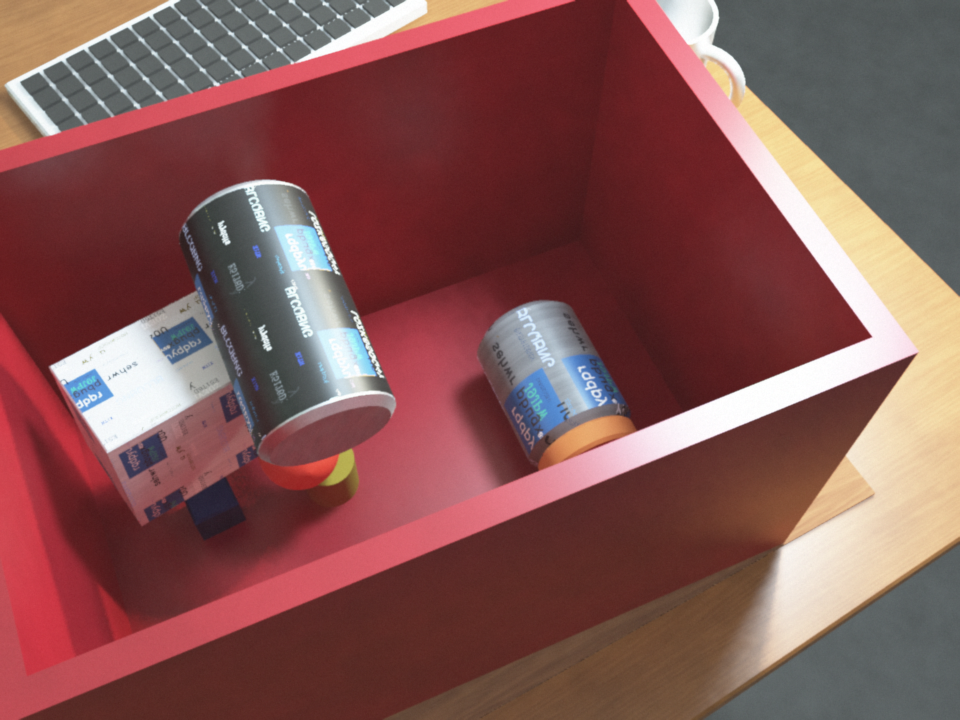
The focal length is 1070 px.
Pixel [727, 641] and the can @ [285, 323] differ in depth, and the closer of them is the can @ [285, 323].
Checking the jar @ [552, 383] against the keyboard @ [195, 53], the farther from the camera turns out to be the keyboard.
Seen from the camera, the cube @ [215, 509] lies at a depth of 24 in.
The estimated distance from the jar @ [552, 383] to the cube @ [215, 509] is 8 in.
